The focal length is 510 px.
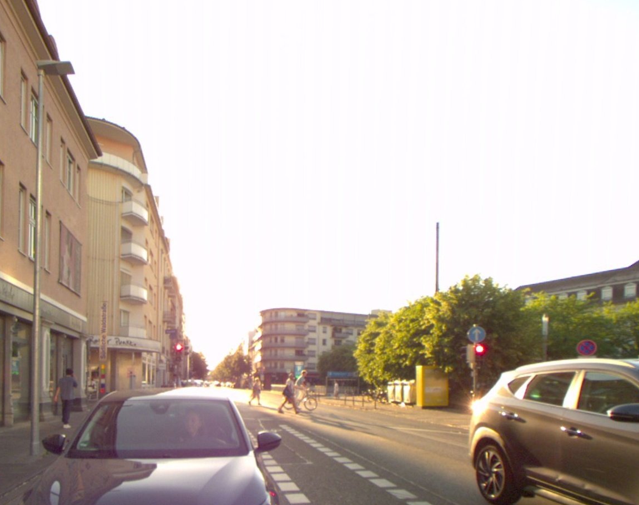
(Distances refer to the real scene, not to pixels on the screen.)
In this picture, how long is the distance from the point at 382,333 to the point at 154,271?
21125mm

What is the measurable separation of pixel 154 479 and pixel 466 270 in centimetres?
2912

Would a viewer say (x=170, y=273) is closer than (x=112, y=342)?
No

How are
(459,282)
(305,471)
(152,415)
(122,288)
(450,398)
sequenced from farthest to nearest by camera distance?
(122,288)
(459,282)
(450,398)
(305,471)
(152,415)

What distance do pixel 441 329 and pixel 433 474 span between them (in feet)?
70.8

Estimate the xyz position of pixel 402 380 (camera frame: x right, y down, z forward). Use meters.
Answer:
(5.98, 9.39, 38.29)

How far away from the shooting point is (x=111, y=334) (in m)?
34.8

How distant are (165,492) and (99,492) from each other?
44 cm

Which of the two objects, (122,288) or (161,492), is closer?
(161,492)

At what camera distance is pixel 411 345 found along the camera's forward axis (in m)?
33.5

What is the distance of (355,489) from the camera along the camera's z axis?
23.2 feet

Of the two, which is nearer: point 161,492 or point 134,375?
point 161,492

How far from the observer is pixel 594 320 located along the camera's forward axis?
72.1 meters

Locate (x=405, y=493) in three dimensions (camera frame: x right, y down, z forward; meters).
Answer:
(1.22, 3.30, 6.86)

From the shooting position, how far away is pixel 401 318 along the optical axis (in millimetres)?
35658

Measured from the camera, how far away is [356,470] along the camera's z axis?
28.0 ft

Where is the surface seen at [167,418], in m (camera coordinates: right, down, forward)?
(-1.25, 1.33, 3.89)

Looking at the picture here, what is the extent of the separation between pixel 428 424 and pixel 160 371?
3990 cm

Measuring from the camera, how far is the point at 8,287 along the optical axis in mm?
11675

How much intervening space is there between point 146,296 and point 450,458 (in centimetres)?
3182

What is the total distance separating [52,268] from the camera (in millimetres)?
15613

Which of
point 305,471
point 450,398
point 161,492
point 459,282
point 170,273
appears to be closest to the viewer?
point 161,492

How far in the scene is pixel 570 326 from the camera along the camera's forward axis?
73045 mm
